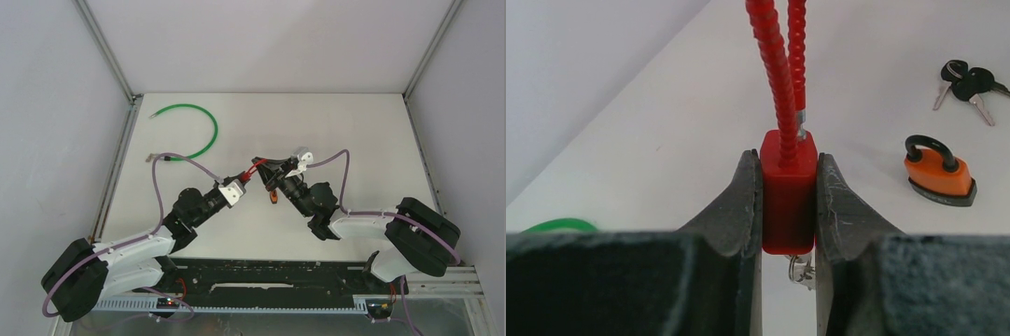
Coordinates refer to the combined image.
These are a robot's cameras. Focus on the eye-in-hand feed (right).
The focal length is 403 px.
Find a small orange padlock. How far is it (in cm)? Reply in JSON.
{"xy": [939, 174], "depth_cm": 27.3}
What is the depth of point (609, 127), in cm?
55.8
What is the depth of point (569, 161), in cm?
55.1
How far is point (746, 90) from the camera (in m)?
0.478
